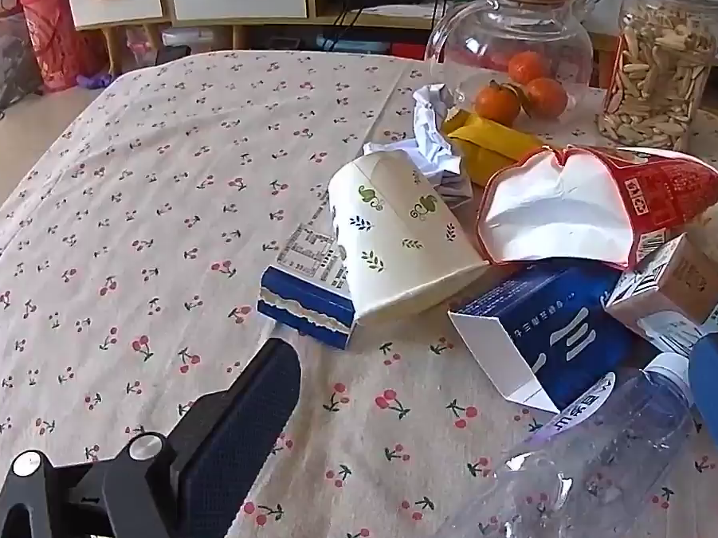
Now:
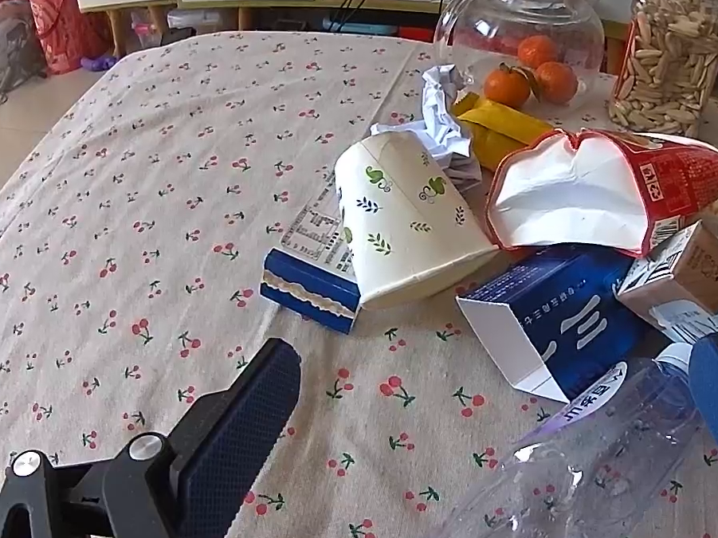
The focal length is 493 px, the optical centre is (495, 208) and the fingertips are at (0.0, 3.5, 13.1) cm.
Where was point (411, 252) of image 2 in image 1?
[403, 268]
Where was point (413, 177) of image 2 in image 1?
[404, 195]
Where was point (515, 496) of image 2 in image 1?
[508, 504]
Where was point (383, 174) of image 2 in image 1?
[375, 193]
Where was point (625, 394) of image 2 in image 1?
[614, 403]
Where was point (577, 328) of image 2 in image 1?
[566, 340]
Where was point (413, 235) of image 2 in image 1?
[405, 252]
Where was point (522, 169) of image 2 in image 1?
[511, 186]
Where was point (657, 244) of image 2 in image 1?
[643, 257]
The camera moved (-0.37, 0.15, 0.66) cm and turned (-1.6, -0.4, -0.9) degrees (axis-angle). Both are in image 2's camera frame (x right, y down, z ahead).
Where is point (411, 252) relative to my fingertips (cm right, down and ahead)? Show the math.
Match in image 1: (403, 268)
Lens distortion: small
With the camera's turn undone = (403, 268) rotated by (1.6, 0.4, 0.9) degrees = (406, 253)
Parallax in x = 406 − 411 = -5 px, too small to triangulate
Estimated depth ≈ 23.3 cm
Right of the camera = (x − centre x) × depth ÷ focal length = (411 − 495) × 23.3 ÷ 493 = -4.0 cm
Down from the camera = (y − centre y) × depth ÷ focal length = (252 − 208) × 23.3 ÷ 493 = 2.1 cm
Offset = (right, down, depth) − fingertips = (-4.0, 2.1, 23.3) − (0.0, 3.5, 13.1) = (-4.0, -1.4, 10.2) cm
Between the fingers? no
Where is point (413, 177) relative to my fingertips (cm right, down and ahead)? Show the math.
Match in image 1: (404, 195)
Lens distortion: small
With the camera's turn undone = (404, 195) rotated by (1.6, 0.4, 0.9) degrees = (408, 180)
Parallax in x = 408 − 413 = -5 px, too small to triangulate
Estimated depth ≈ 25.1 cm
Right of the camera = (x − centre x) × depth ÷ focal length = (413 − 495) × 25.1 ÷ 493 = -4.2 cm
Down from the camera = (y − centre y) × depth ÷ focal length = (177 − 208) × 25.1 ÷ 493 = -1.6 cm
Offset = (right, down, depth) − fingertips = (-4.2, -1.6, 25.1) − (0.0, 3.5, 13.1) = (-4.2, -5.1, 12.0) cm
Between the fingers? no
